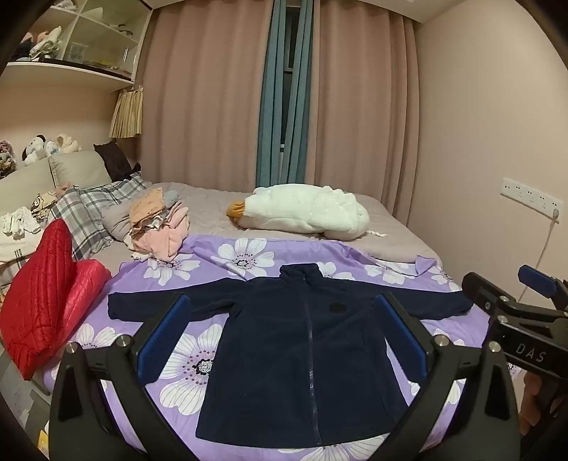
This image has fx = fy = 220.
**Question:** Hey, which is nearer the camera, pixel column 310, row 215 or pixel column 149, row 89?
**Answer:** pixel column 310, row 215

**Question:** between pixel column 298, row 322 and pixel column 144, row 185 which is further from camera
**Answer:** pixel column 144, row 185

**Question:** I'm wondering how far pixel column 337, row 226 is from pixel column 298, row 322. Report lengths in inches. A rough figure will do. Digits only.
**Answer:** 18

**Question:** Please tell me the depth of pixel column 172, row 213 as seen from the camera. Report lengths in inches. A rough figure will do. Digits only.
**Answer:** 33

**Question:** What's the spatial distance between pixel column 172, row 213 and pixel column 310, row 215 (inches)? A rough figure will do. Digits only.
**Answer:** 23

